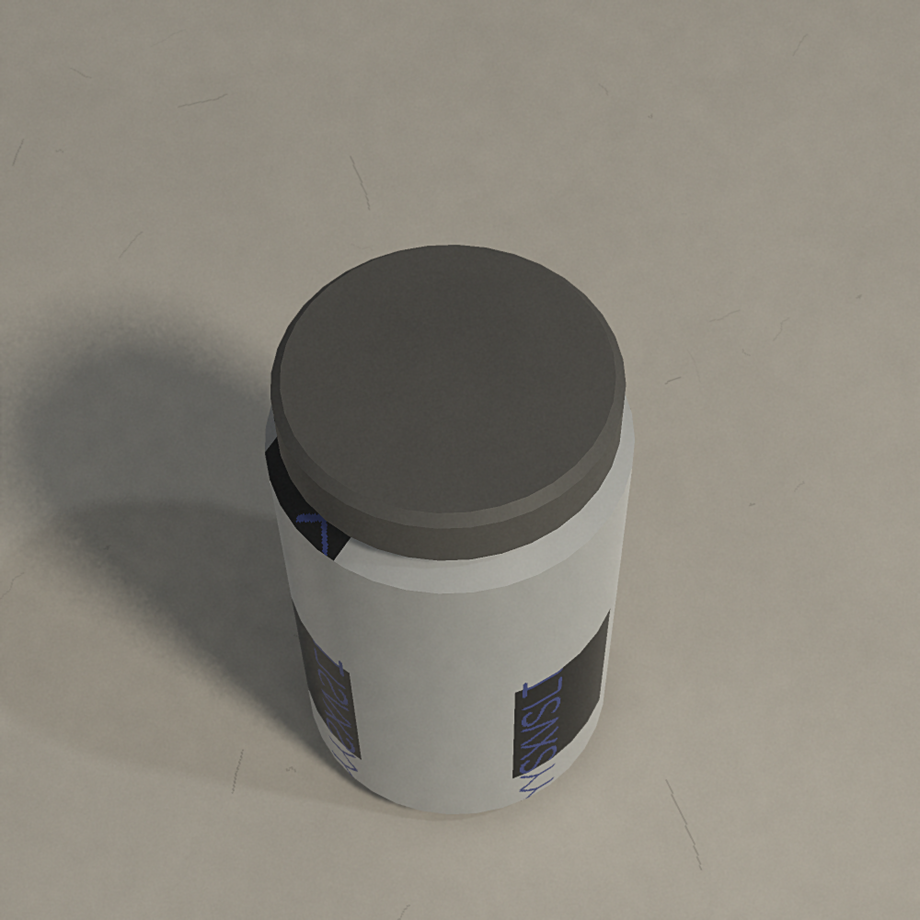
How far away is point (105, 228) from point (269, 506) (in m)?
0.115

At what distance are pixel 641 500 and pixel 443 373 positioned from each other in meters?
0.149

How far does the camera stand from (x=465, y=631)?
334 millimetres

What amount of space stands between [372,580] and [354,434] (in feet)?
0.092

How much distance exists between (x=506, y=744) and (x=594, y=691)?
0.092 ft

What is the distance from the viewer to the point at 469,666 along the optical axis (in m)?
0.346

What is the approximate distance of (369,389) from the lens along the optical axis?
32.4 centimetres

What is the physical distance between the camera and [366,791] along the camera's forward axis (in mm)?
417

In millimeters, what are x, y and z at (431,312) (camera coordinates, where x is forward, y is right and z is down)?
(334, -5, -29)

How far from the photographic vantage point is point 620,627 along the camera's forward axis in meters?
0.441

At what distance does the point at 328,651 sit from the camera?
1.193 ft

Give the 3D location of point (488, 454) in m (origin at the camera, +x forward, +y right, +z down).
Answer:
(0.315, 0.005, -0.001)

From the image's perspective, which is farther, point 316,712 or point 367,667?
point 316,712

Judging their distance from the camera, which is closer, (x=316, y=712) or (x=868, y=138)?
(x=316, y=712)

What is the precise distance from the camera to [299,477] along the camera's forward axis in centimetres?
32.1

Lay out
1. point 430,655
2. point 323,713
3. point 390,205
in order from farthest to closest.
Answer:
point 390,205
point 323,713
point 430,655

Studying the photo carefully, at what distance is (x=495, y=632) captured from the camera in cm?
33.6
